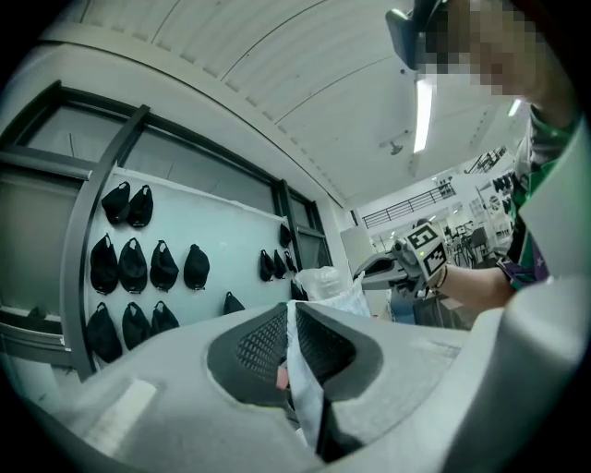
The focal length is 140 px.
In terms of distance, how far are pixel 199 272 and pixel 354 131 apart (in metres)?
2.294

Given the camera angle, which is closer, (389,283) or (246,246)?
(389,283)

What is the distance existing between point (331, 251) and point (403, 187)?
2.537m

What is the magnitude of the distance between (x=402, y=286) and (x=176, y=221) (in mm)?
1097

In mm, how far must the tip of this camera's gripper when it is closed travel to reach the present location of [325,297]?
819

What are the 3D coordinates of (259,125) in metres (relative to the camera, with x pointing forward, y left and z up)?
(1.196, 0.323, 1.101)

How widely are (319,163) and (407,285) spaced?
7.421 feet

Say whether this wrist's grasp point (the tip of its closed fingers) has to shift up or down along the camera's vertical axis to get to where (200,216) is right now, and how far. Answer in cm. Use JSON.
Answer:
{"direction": "up", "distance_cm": 17.0}

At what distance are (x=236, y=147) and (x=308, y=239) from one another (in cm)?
145.2

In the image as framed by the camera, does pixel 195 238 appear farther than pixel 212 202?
No

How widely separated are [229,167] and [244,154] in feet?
0.696

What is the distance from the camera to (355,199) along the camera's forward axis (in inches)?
132.35

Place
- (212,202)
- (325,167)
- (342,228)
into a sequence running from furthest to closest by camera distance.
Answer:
(342,228), (325,167), (212,202)

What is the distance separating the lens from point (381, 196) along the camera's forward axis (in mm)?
3052

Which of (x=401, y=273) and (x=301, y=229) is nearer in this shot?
(x=401, y=273)

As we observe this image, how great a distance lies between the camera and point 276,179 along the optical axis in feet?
6.015

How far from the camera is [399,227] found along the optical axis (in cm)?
634.7

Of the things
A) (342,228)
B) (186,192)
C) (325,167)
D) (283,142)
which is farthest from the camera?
(342,228)

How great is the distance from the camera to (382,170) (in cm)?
246.8

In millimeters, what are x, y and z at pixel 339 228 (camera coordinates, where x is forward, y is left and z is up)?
(2375, -836, 79)

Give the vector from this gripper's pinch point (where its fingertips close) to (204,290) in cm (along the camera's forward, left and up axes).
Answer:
(63.4, 54.4, -30.1)

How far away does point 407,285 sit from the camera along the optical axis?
23.4 cm

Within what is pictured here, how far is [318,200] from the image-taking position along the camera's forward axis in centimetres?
261.9

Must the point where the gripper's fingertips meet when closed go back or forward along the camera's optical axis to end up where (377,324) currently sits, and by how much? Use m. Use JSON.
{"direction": "back", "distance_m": 0.052}

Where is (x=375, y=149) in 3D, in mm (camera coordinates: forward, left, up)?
(1910, -1389, 1397)

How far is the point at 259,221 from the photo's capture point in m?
1.361

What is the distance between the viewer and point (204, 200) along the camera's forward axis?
94.0cm
